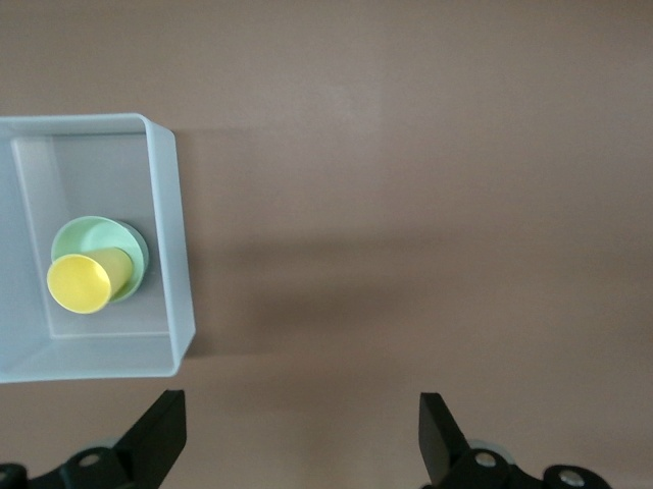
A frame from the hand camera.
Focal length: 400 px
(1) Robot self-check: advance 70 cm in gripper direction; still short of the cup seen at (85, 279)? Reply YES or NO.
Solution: NO
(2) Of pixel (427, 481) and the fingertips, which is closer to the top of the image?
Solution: the fingertips
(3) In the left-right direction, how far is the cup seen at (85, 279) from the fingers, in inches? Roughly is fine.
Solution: left 11 in
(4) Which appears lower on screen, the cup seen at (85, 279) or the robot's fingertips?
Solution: the robot's fingertips
